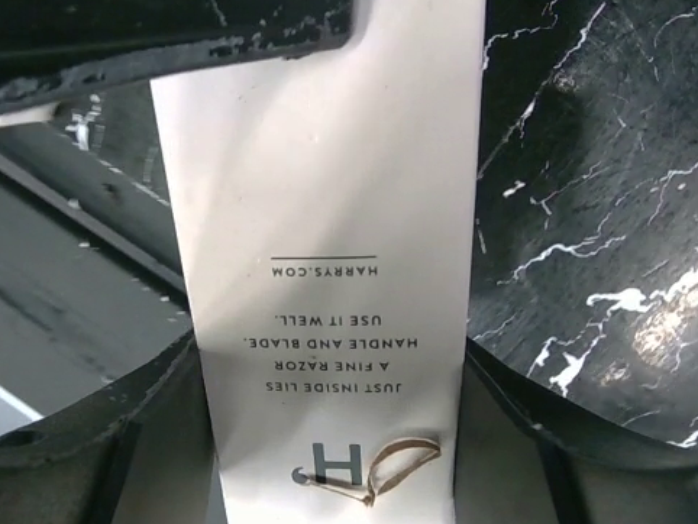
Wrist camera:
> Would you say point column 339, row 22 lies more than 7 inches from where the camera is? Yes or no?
no
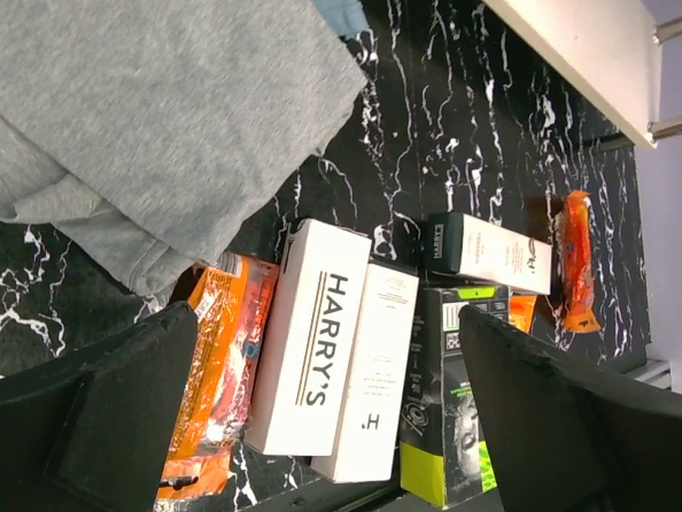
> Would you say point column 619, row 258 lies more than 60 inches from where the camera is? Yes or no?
no
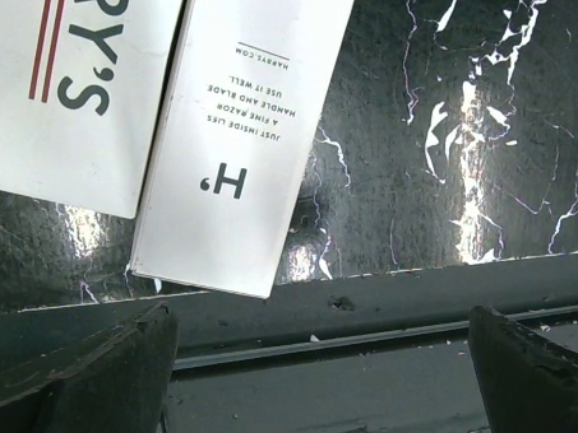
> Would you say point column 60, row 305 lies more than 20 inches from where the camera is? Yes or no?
no
